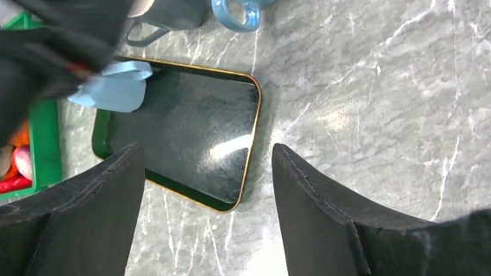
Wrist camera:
Prompt: If the right side of the image is trimmed away right up to the gripper, is the light blue mug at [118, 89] removed?
Response: No

Prompt: From the camera's point of view, which way should the gripper move to get away from the light blue mug, left or right?
Response: Right

